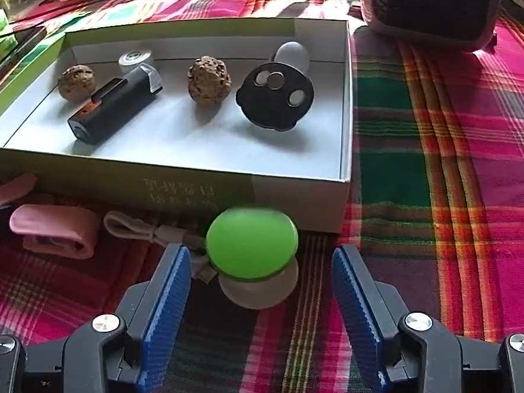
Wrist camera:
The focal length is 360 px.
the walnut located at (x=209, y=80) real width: 0.027m
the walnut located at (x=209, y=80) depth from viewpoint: 0.211m
